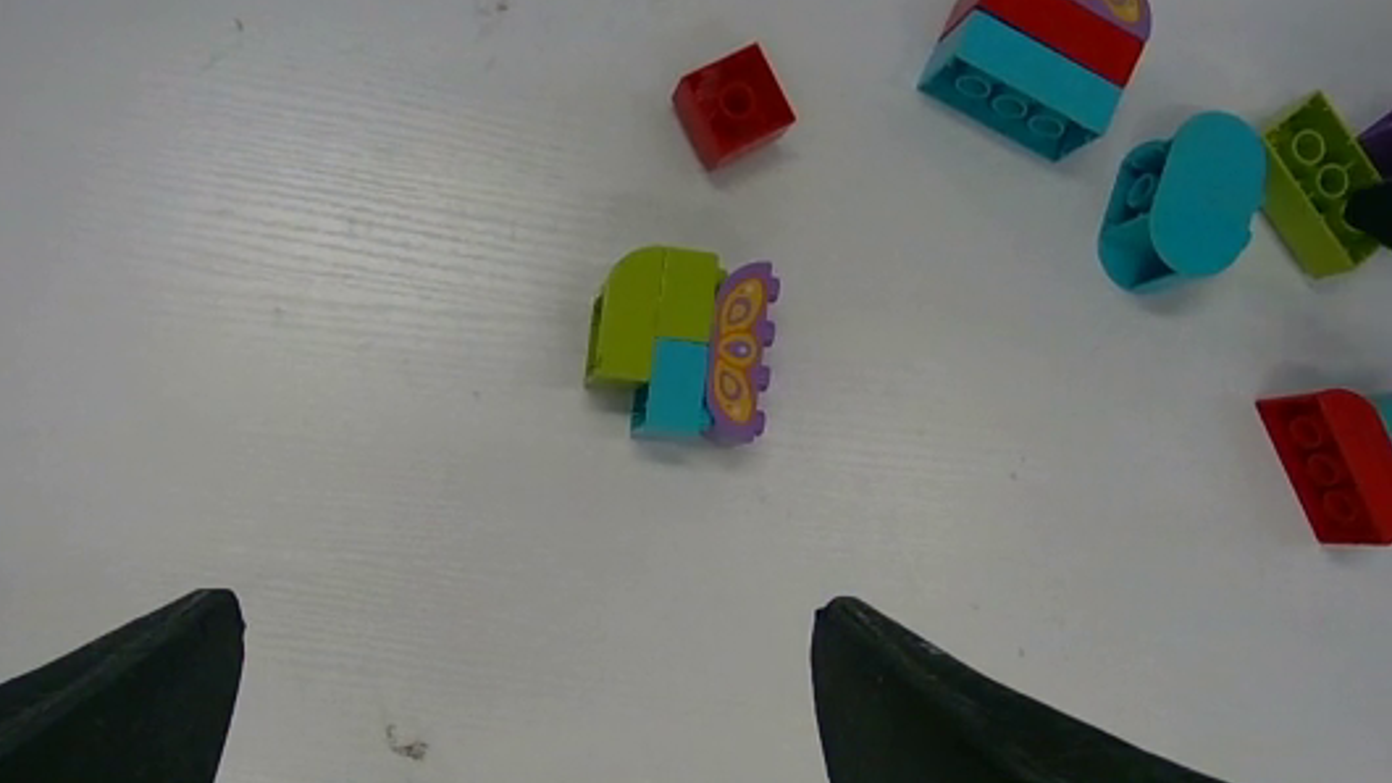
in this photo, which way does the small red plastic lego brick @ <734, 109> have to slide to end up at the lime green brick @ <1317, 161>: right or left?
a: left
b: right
b: right
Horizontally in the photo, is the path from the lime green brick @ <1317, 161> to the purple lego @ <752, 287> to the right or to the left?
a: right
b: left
b: left
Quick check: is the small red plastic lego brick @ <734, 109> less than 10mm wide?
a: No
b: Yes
a: No
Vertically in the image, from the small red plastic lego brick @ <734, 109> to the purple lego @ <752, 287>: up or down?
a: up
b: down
b: down
